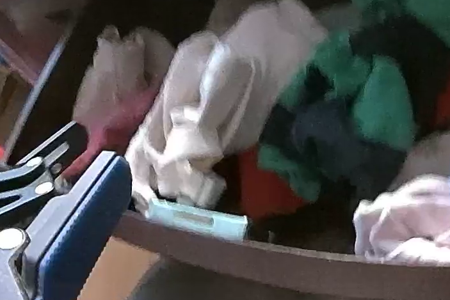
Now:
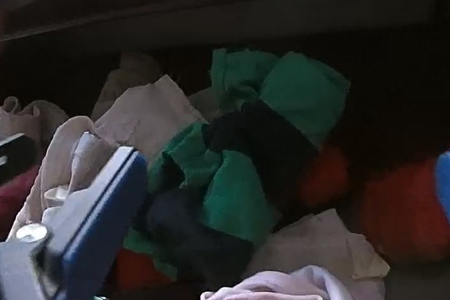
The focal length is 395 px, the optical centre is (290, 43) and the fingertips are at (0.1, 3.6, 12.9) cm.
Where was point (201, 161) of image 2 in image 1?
[350, 71]
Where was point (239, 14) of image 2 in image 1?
out of view
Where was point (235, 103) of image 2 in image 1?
[378, 14]
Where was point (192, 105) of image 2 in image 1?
[319, 23]
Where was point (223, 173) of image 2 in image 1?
[374, 81]
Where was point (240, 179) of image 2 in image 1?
[392, 88]
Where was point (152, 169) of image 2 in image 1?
[288, 85]
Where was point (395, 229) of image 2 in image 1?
out of view
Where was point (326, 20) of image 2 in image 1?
out of view
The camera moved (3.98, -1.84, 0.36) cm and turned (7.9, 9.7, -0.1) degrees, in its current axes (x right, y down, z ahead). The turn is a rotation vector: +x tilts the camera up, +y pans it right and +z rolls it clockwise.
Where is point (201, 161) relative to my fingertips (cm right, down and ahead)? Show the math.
Same point in image 1: (350, 71)
Lens distortion: small
With the camera's turn undone = (350, 71) rotated by (-7.9, -9.7, 0.1) degrees = (283, 126)
Parallax in x = 283 - 201 = 82 px
Pixels from centre = 283 - 290 = -7 px
Depth = (focal length × move right - pixels from centre × move ahead) / parallax = (395 × 3.98 - (-7) × 0.36) / 82 = (1572.1 - (-2.52)) / 82 = 1574.62 / 82 = 19.2 cm
Right of the camera ≈ -4.5 cm
Down from the camera ≈ 6.0 cm
From the fingertips = (right, down, depth) - fingertips = (-4.5, 6.0, 19.2) - (0.1, 3.6, 12.9) = (-4.6, 2.4, 6.3) cm
Would the fingertips close on that exact spot? no
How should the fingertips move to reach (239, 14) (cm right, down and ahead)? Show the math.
Same point in image 1: out of view, so can't triangulate
Depth by eye ≈ 32.2 cm
Right of the camera = (x - centre x) × depth / focal length = (239 - 290) × 32.2 / 395 = -4.2 cm
Down from the camera = (y - centre y) × depth / focal length = (14 - 43) × 32.2 / 395 = -2.4 cm
From the fingertips = (right, down, depth) - fingertips = (-4.2, -2.4, 32.2) - (0.1, 3.6, 12.9) = (-4.3, -6.0, 19.3) cm
Would the fingertips close on that exact spot? no
